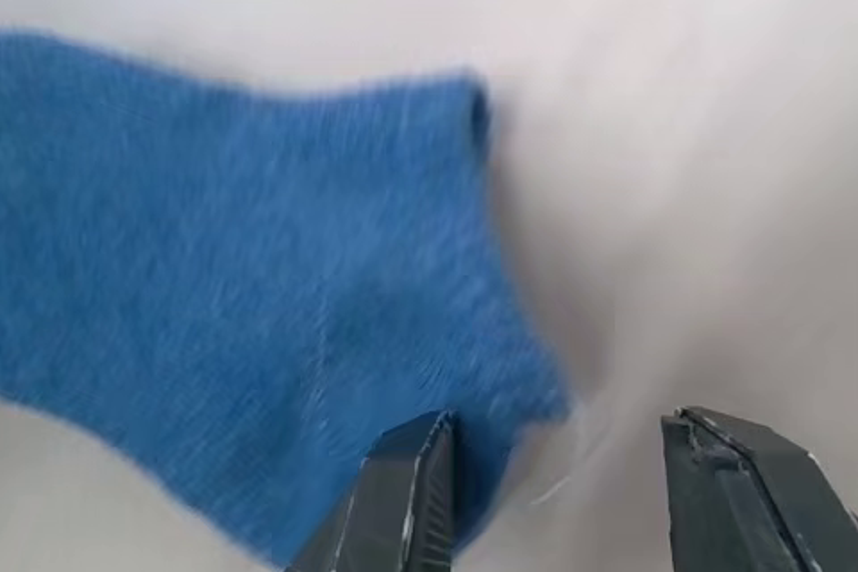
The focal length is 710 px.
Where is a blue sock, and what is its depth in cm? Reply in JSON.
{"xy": [199, 290], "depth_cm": 11.4}
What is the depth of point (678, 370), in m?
0.115
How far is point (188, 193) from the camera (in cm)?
11.9
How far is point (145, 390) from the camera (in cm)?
11.3
